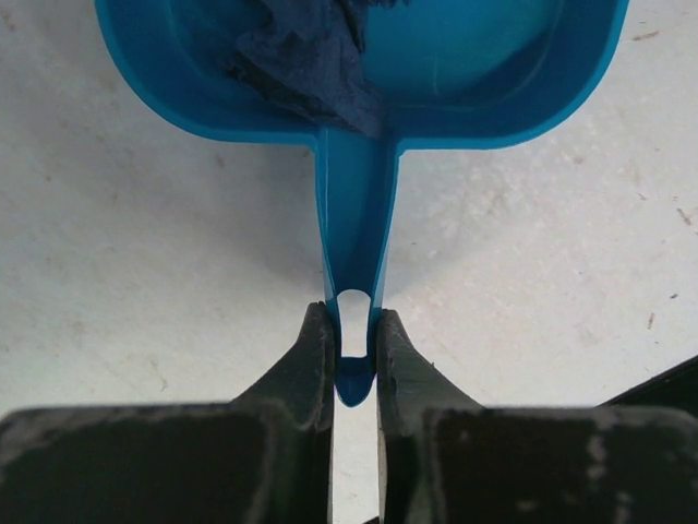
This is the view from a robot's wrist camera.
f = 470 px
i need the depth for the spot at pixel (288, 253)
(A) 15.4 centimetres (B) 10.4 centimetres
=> (A) 15.4 centimetres
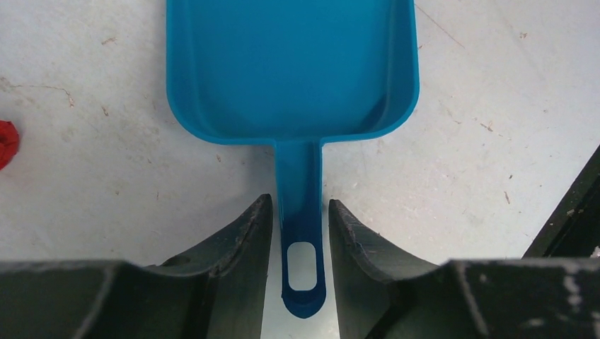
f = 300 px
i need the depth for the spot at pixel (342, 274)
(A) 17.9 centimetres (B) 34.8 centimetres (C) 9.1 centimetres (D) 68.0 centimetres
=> (C) 9.1 centimetres
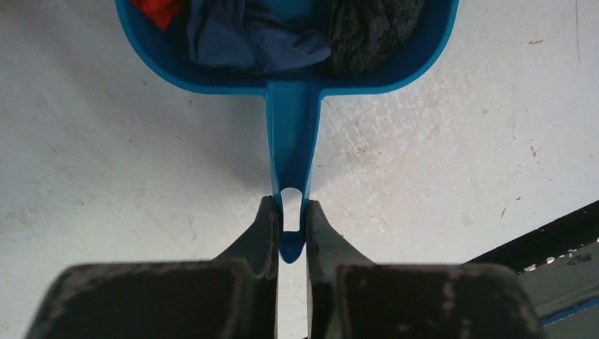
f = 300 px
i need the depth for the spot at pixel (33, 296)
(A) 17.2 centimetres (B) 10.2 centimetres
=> (A) 17.2 centimetres
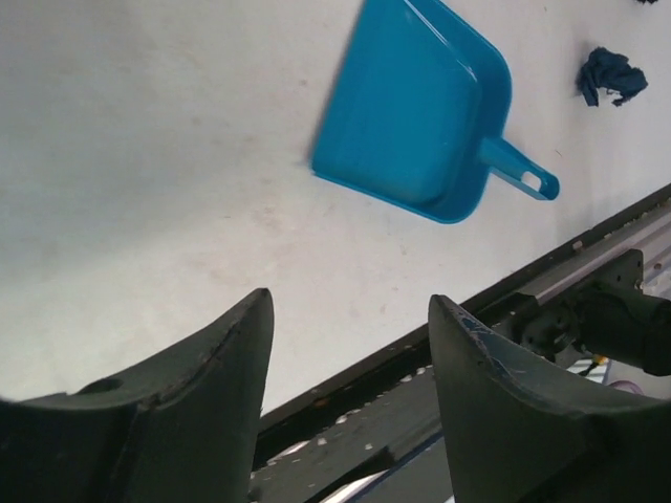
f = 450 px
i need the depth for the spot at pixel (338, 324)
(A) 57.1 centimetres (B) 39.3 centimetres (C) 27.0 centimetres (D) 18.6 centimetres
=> (C) 27.0 centimetres
